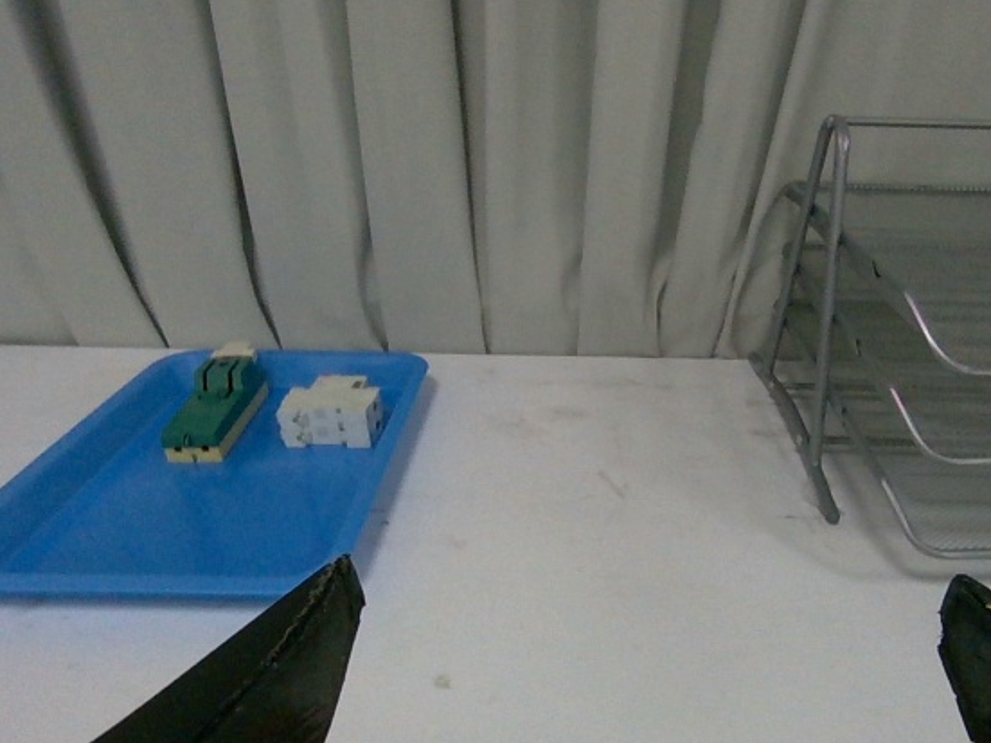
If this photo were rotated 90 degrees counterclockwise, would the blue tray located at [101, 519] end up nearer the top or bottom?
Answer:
bottom
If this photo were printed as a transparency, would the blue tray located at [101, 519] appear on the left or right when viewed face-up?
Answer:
left
